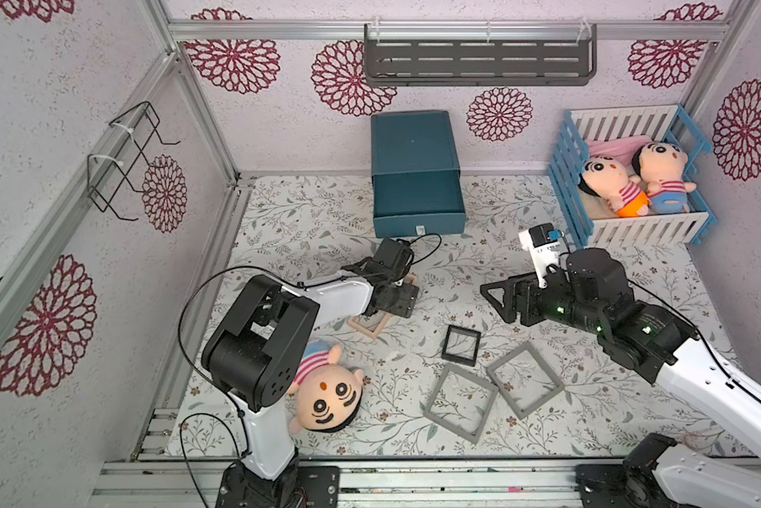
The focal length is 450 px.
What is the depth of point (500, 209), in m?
1.17
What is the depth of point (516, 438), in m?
0.81
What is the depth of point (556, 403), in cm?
85.3
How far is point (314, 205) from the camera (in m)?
1.17
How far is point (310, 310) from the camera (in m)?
0.52
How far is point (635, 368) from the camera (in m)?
0.53
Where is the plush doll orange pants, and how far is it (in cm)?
(605, 178), 104.9 cm
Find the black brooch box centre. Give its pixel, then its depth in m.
(461, 345), 0.930 m
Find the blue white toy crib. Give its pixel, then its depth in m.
(619, 175), 1.038 m
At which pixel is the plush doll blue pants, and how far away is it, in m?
(661, 164), 1.045 m
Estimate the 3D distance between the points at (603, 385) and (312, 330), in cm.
62.1
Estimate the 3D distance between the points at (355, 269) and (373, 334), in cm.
25.1
